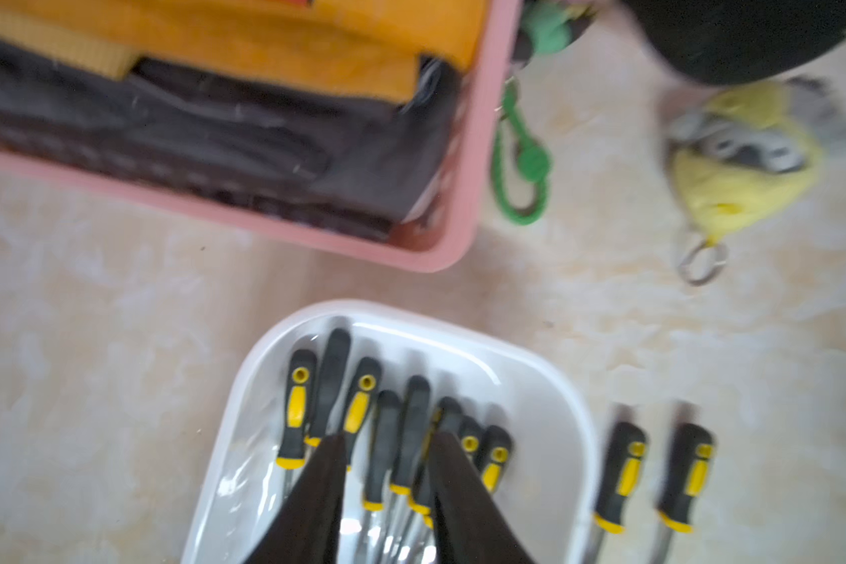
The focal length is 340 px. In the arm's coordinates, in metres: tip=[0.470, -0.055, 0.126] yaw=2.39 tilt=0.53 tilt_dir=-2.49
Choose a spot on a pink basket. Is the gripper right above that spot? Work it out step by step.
Pink basket: at (439, 230)
Going straight down, the gripper lands at: (368, 360)
Error right in the image ≈ 0.025 m
Error up in the image ≈ 0.064 m
Image right, in the arm's axes = (cos(yaw), sin(yaw)) = (cos(2.39), sin(2.39)) = (-0.731, 0.683)
Image up, in the arm's axes = (-sin(yaw), cos(yaw)) = (-0.683, -0.731)
Move = error right × image right + error up × image up = 0.025 × (-0.731, 0.683) + 0.064 × (-0.683, -0.731) = (-0.062, -0.030) m
Target = tip + move = (0.470, -0.055) + (-0.062, -0.030) = (0.408, -0.085) m
Length of the move = √((-0.062)² + (-0.030)²) = 0.069 m
Lined up (within 0.02 m)? 0.069 ≥ 0.02, so no
